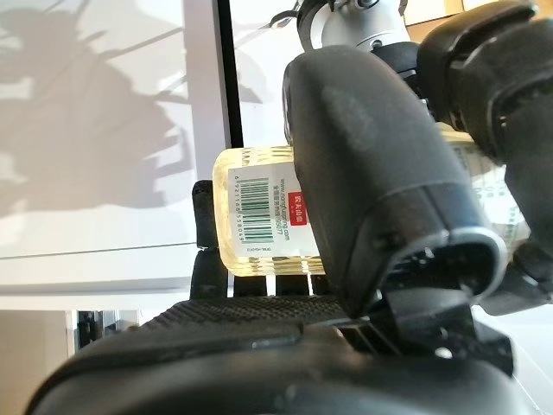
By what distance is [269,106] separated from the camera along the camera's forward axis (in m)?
0.331

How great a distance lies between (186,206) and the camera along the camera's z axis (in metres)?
0.393

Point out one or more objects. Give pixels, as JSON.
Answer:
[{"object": "labelled bottle", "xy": [263, 217]}]

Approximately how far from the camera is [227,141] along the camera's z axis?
36.4 cm
